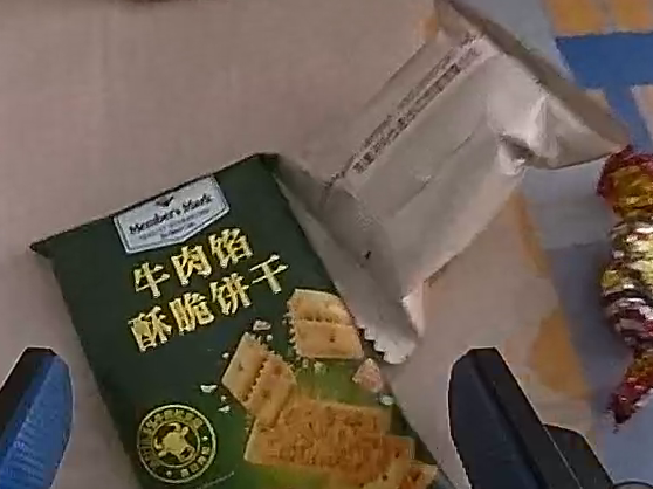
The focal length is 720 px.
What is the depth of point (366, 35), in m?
0.18
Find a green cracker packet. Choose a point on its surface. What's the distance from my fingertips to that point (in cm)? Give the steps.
Where the fingertips would meet: pixel (258, 365), depth ≈ 13.1 cm
Green cracker packet: pixel (283, 473), depth ≈ 11.5 cm
Forward = object depth - fingertip depth = 11.5 - 13.1 = -1.6 cm
Right of the fingertips ≈ 0.4 cm
Down from the fingertips ≈ 1.5 cm
Total distance = √(forward² + right² + down²) = √((-1.6)² + 0.4² + 1.5²) = 2.2 cm
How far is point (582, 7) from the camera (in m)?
0.18
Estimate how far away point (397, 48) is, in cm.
17.4
